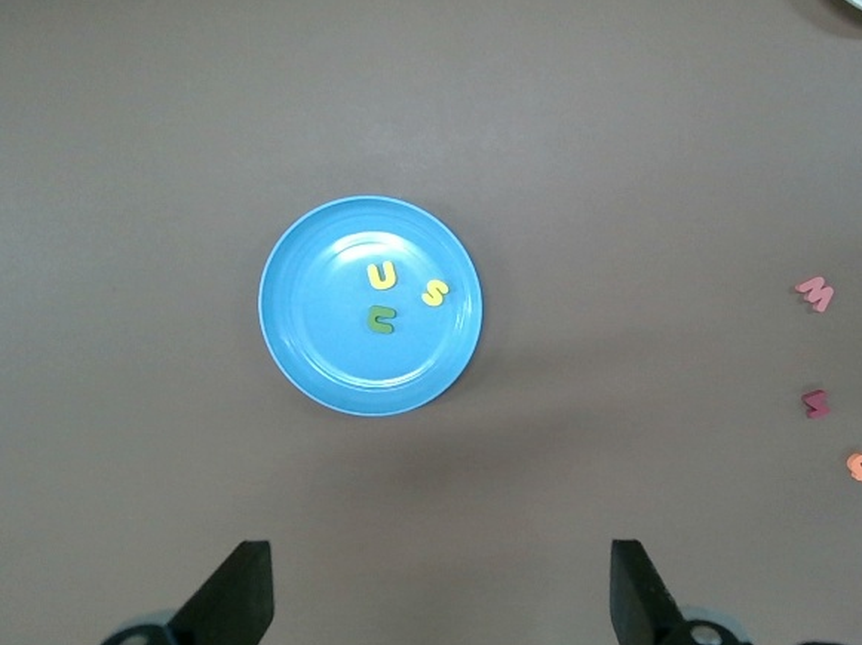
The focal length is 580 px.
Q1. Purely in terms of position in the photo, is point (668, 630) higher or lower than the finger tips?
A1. In the photo, point (668, 630) appears lower than the finger tips.

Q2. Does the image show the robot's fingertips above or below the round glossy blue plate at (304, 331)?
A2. In the image, the robot's fingertips are below the round glossy blue plate at (304, 331).

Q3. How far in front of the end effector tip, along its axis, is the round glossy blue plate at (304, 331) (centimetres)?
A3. Estimated 36.6 cm.

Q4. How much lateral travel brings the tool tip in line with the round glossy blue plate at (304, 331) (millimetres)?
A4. 150 mm to the left.

